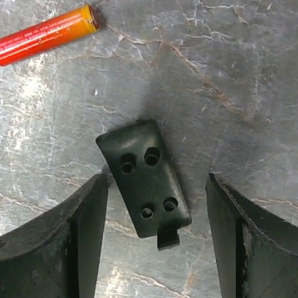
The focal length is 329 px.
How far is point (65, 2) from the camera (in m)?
0.129
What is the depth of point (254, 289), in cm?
7.8
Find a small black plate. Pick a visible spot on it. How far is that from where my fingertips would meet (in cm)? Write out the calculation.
Where the fingertips would meet: pixel (156, 182), depth ≈ 14.9 cm
Small black plate: pixel (142, 179), depth ≈ 14.3 cm
Forward = object depth − fingertip depth = 14.3 − 14.9 = -0.6 cm
Right of the fingertips ≈ -0.6 cm
Down from the fingertips ≈ -0.2 cm
Distance = √(forward² + right² + down²) = √((-0.6)² + (-0.6)² + (-0.2)²) = 0.9 cm
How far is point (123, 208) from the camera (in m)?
0.157
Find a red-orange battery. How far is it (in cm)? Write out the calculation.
Location: (45, 34)
Edge pixels: (41, 22), (52, 49)
Size in pixels = √((52 − 41)² + (49 − 22)²) = 29 px
True size ≈ 1.1 cm
Depth = focal length × true size / size in pixels = 329 × 1.1 / 29 = 12.5 cm
